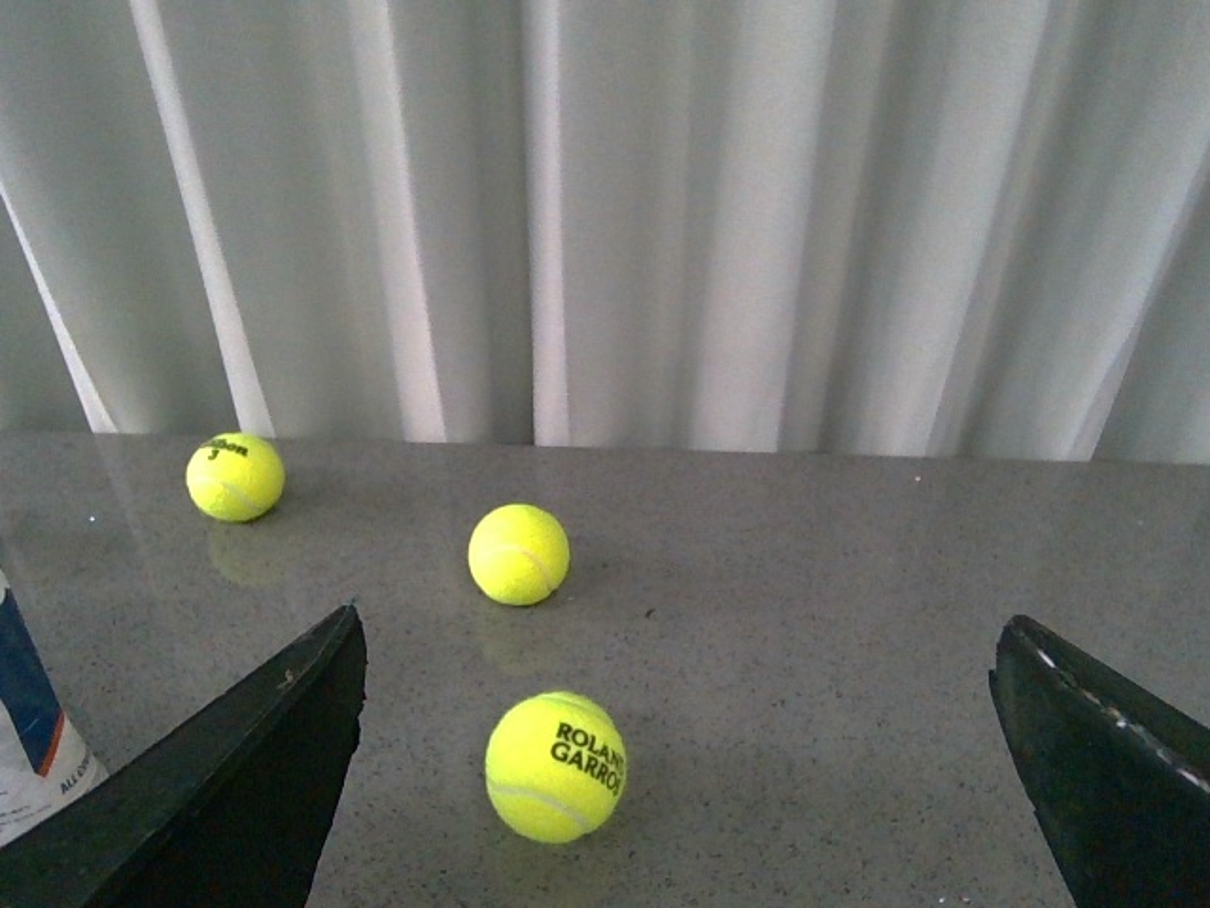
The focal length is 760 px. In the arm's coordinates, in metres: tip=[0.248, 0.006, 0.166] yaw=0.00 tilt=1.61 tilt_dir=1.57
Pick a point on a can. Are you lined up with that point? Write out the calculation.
Can: at (29, 727)
Where the gripper would land if lowered straight down: below the image
Offset right in the image ~ -0.249 m
Offset up in the image ~ 0.143 m
Image right, in the arm's axes = (cos(yaw), sin(yaw)) = (cos(0.00), sin(0.00)) = (1.000, 0.000)
Image up, in the arm's axes = (-sin(yaw), cos(yaw)) = (0.000, 1.000)
Move = offset right * image right + offset up * image up = -0.249 * (1.000, 0.000) + 0.143 * (0.000, 1.000) = (-0.249, 0.143) m
Target = tip + move = (0.248, 0.006) + (-0.249, 0.143) = (-0.001, 0.149) m
Length of the move = sqrt((-0.249)**2 + 0.143**2) = 0.287 m
Lined up (within 0.02 m)? 0.287 >= 0.02, so no
